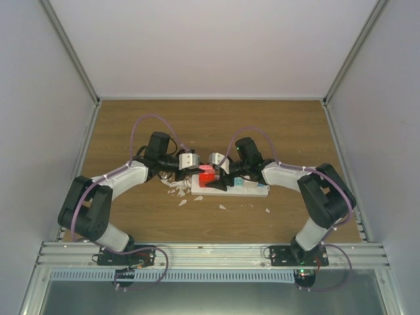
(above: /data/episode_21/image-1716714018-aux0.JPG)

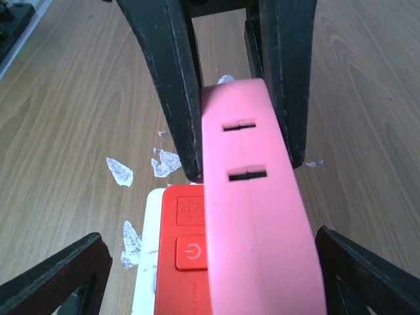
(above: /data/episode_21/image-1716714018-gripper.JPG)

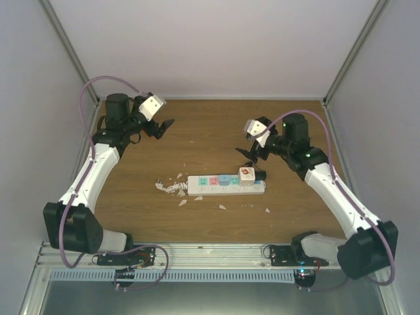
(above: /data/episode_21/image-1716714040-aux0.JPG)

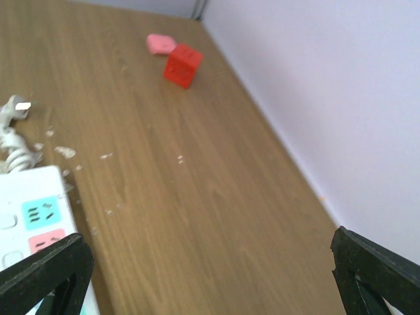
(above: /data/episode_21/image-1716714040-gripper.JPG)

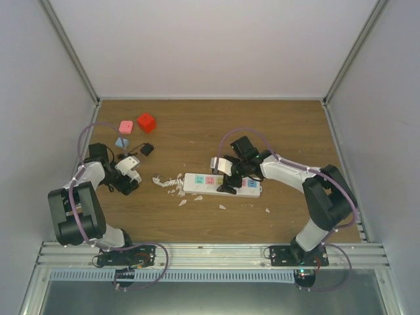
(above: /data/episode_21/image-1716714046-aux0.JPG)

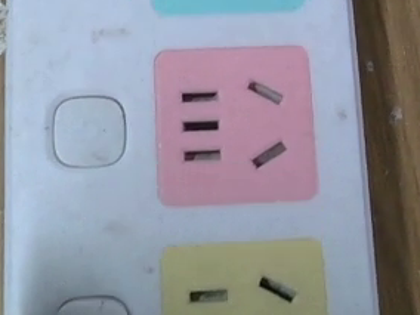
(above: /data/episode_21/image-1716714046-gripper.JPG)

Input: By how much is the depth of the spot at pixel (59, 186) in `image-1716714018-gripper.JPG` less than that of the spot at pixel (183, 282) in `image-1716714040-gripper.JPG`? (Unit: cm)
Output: 12.6 centimeters
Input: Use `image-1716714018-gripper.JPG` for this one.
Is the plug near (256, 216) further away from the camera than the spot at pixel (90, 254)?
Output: No
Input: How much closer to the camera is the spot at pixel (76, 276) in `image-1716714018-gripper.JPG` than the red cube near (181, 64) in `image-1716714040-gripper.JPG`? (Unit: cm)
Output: 44.1 centimeters
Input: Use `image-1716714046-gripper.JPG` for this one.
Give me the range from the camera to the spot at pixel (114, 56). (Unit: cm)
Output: 12.5 centimeters
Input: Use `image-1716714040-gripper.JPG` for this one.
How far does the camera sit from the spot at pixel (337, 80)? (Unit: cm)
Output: 47.8 centimeters
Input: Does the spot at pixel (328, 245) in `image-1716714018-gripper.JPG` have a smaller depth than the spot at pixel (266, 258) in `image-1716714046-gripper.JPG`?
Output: Yes
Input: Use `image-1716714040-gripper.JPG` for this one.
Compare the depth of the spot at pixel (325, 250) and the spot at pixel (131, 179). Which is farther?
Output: The spot at pixel (325, 250)
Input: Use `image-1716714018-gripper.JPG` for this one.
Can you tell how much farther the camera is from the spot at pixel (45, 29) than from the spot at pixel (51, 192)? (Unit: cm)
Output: 13.9 centimeters
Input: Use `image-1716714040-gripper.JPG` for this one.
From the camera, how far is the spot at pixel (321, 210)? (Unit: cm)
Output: 51.4 centimeters
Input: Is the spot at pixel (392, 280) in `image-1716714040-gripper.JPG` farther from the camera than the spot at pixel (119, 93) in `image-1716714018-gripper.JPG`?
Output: No
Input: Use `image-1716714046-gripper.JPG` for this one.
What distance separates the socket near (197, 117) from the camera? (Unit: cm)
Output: 12.4 centimeters
